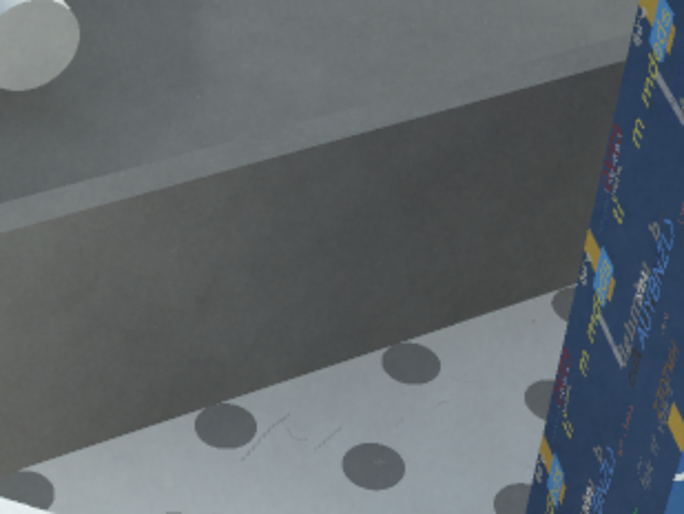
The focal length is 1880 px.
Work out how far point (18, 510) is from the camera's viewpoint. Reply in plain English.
Somewhere near 14.2 in.
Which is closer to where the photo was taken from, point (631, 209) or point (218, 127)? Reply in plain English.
Pretty sure it's point (631, 209).
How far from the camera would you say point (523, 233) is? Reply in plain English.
About 19.3 in.
